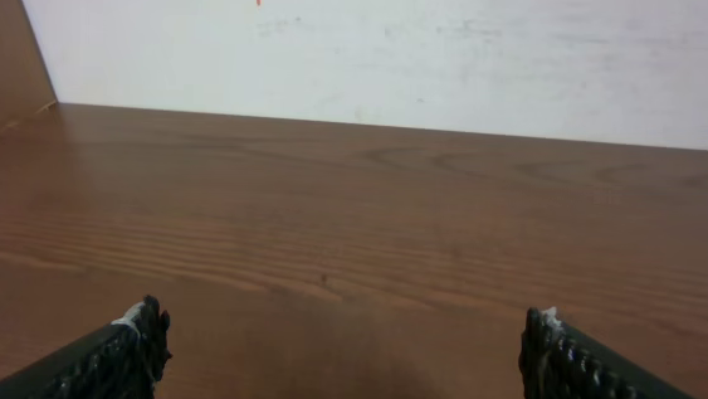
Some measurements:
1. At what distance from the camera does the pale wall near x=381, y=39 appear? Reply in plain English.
0.555 m or so.
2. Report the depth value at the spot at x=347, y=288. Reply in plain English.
It's 0.335 m away.
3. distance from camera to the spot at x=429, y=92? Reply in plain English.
Depth: 0.586 m.
